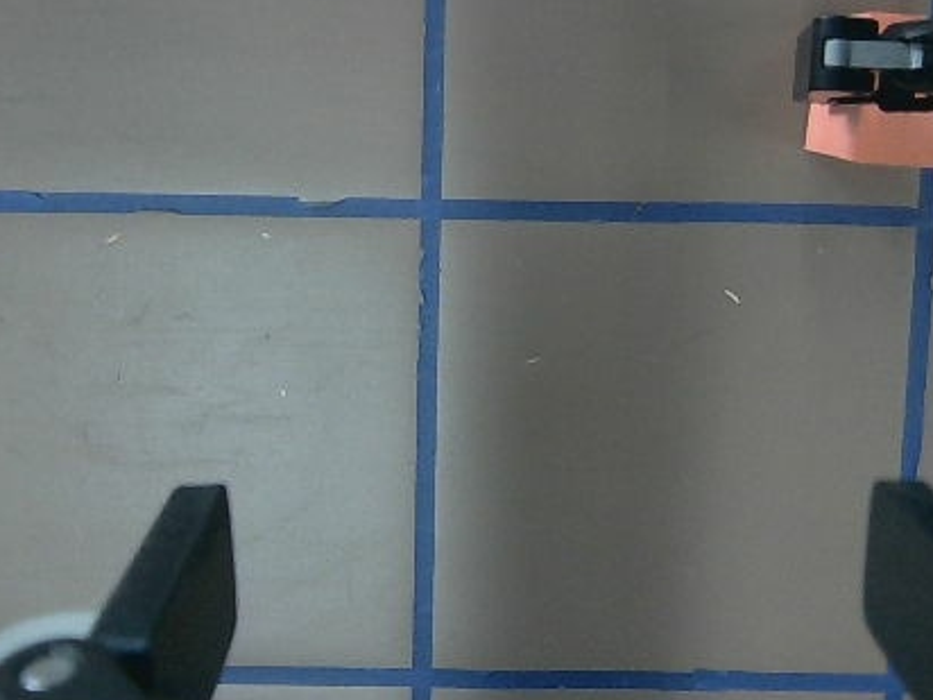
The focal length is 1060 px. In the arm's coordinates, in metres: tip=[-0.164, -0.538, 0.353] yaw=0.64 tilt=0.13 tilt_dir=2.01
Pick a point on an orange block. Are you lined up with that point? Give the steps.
Orange block: pixel (863, 134)
Spot straight below the gripper: (493, 271)
Gap right in the image: about 0.162 m
Gap up in the image: about 0.063 m
Image right, in the arm's axes = (cos(yaw), sin(yaw)) = (cos(0.64), sin(0.64)) = (0.802, 0.597)
Image up, in the arm's axes = (-sin(yaw), cos(yaw)) = (-0.597, 0.802)
Move = gap right * image right + gap up * image up = 0.162 * (0.802, 0.597) + 0.063 * (-0.597, 0.802) = (0.092, 0.147) m
Goal = tip + move = (-0.164, -0.538) + (0.092, 0.147) = (-0.072, -0.391) m
Length of the move = sqrt(0.092^2 + 0.147^2) = 0.173 m
Lined up (within 0.02 m)? 0.173 >= 0.02, so no
